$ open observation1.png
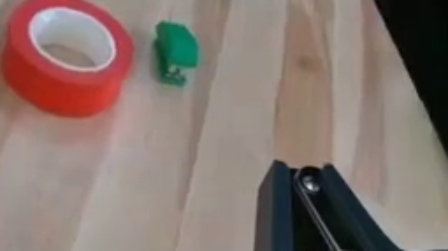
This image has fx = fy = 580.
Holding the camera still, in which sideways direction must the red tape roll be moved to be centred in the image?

Right

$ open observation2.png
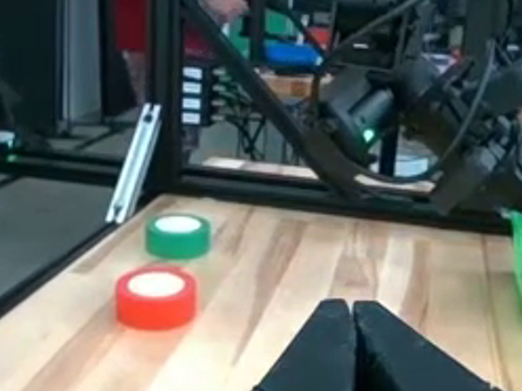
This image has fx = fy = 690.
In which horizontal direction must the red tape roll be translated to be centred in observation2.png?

Right

